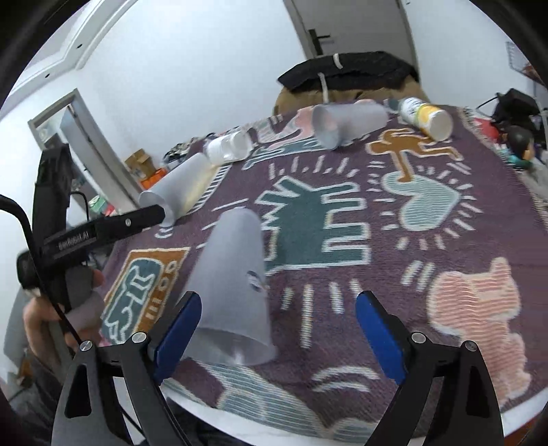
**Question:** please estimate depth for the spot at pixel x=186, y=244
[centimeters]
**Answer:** 31.2 centimeters

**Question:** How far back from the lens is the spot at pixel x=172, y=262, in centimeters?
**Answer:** 29.3 centimeters

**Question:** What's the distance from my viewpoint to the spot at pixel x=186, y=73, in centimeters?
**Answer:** 137.1 centimeters

